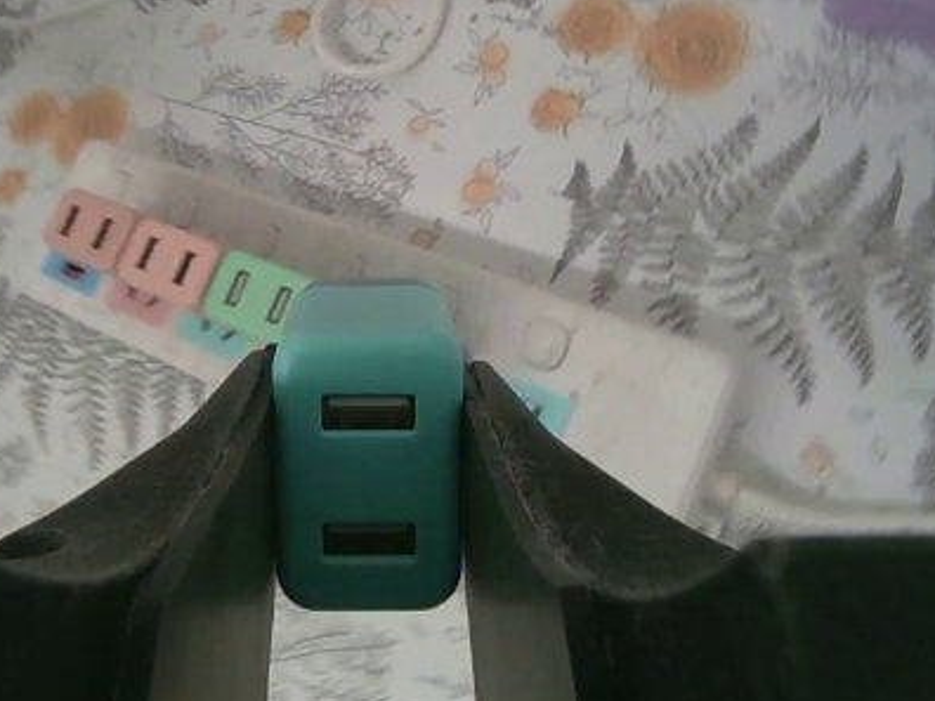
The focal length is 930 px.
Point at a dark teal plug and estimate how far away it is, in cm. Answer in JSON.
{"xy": [367, 487], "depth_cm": 12.0}
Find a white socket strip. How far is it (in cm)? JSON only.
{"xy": [641, 369], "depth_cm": 29.7}
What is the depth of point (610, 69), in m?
0.367
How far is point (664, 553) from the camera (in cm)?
7.4
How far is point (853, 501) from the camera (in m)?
0.289
